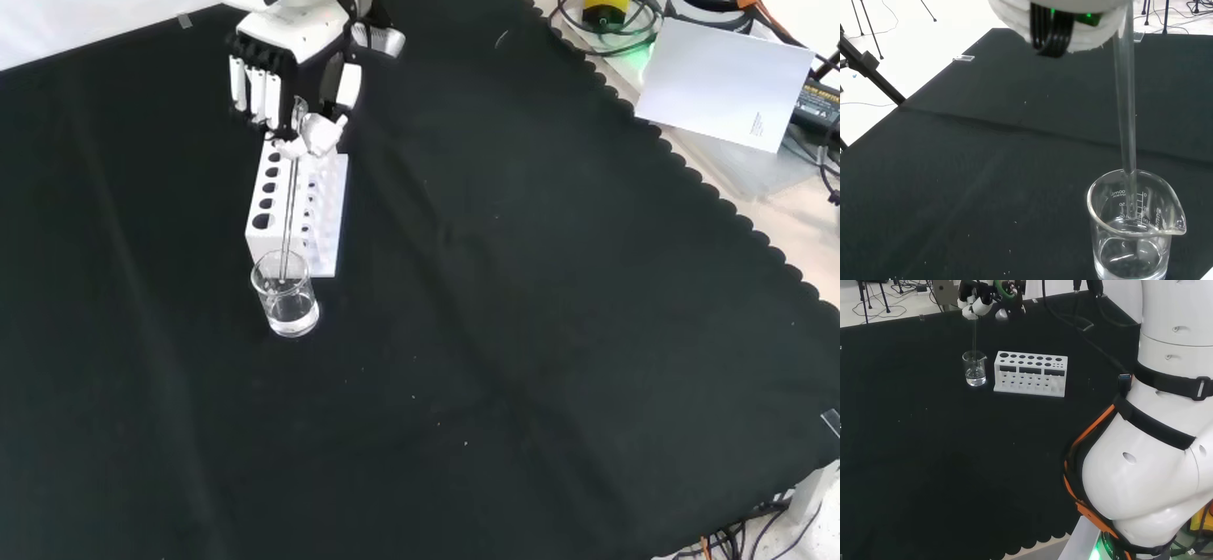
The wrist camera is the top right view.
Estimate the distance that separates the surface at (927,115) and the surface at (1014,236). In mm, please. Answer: 305
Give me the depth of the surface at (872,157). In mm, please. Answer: 541
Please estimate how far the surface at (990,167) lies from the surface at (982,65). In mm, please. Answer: 302
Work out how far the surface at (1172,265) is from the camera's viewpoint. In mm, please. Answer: 337
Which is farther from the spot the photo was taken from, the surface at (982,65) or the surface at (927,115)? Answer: surface at (982,65)
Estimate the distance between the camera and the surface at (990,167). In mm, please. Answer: 481
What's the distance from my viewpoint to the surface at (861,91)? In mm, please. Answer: 2382
